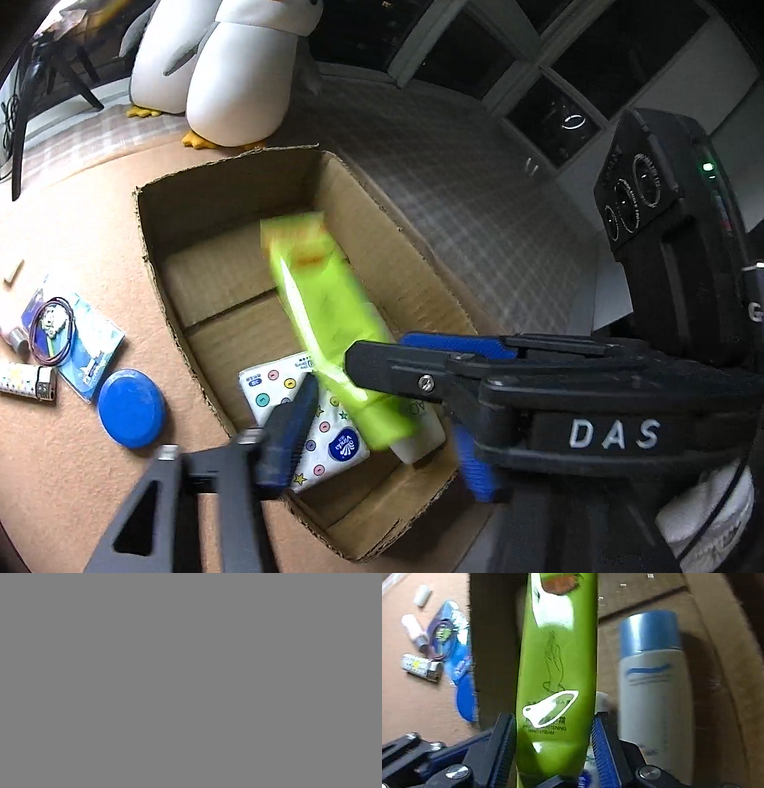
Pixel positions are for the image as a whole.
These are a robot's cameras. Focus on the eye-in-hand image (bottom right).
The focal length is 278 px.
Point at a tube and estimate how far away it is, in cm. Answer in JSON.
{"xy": [557, 651], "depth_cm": 13.2}
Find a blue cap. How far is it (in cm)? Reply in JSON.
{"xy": [650, 632], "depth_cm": 17.5}
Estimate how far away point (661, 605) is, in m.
0.20
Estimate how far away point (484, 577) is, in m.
0.25
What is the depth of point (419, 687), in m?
0.33
